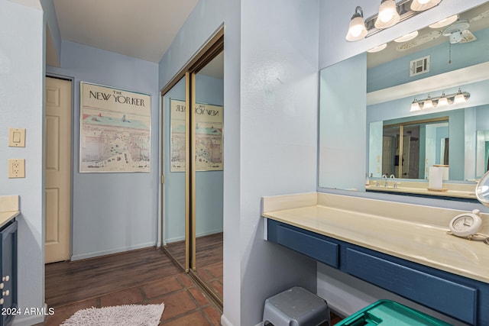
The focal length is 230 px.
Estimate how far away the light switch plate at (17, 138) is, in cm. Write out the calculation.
Endpoints: (17, 128), (17, 147)
Real size ≈ 13.8 cm
Size in pixels = 147 - 128 = 19 px
Depth = focal length * real size / size in pixels = 230 * 13.8 / 19 = 167.1 cm
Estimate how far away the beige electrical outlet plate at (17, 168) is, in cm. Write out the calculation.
Endpoints: (16, 158), (16, 178)
Real size ≈ 14.2 cm
Size in pixels = 178 - 158 = 20 px
Depth = focal length * real size / size in pixels = 230 * 14.2 / 20 = 163.3 cm
